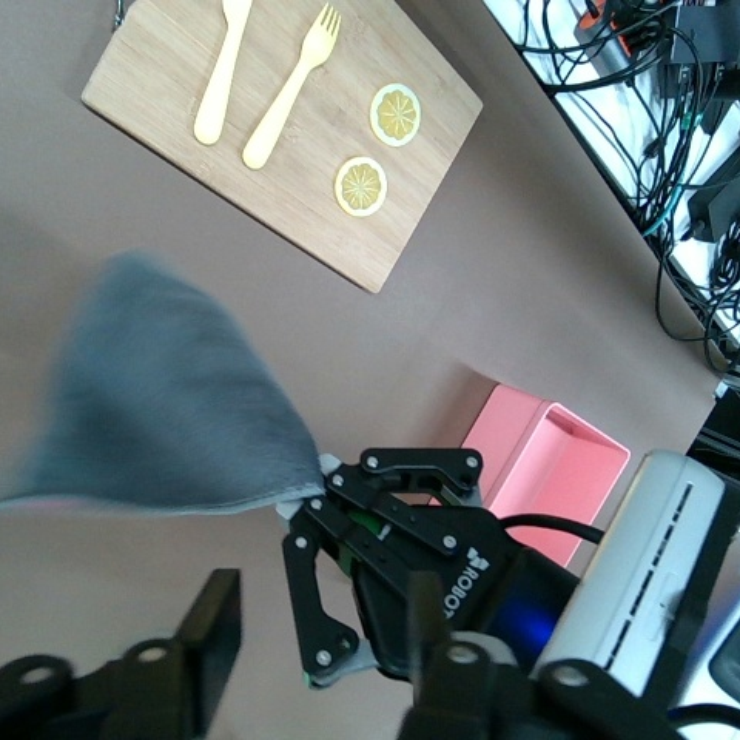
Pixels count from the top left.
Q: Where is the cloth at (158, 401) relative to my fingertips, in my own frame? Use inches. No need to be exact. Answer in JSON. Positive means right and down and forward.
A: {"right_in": -3, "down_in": -2, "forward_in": 5}
